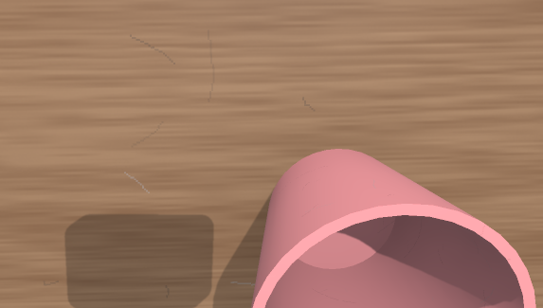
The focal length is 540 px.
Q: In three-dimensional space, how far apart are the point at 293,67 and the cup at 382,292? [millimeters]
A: ~89 mm
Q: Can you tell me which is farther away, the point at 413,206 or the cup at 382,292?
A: The cup at 382,292
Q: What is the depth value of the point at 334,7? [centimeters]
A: ~19.3 cm
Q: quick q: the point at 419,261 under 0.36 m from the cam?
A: Yes
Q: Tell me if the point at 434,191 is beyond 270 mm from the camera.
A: No
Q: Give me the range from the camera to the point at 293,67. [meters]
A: ~0.198 m
